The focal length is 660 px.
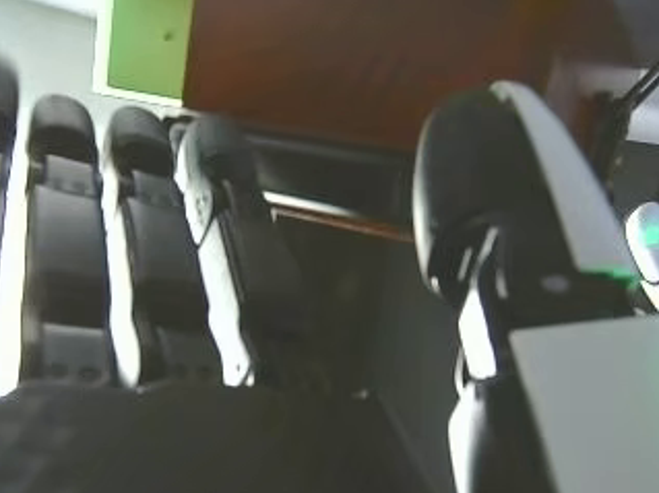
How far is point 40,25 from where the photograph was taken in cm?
44.9

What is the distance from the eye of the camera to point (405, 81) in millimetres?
204

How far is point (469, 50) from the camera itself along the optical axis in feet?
0.652

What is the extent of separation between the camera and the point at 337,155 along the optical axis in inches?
7.29

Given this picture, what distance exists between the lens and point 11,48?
0.444 meters

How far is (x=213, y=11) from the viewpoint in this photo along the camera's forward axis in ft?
0.755

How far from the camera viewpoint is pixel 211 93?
0.735 ft

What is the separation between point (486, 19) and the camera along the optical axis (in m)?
0.198

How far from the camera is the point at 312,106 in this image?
21.3cm
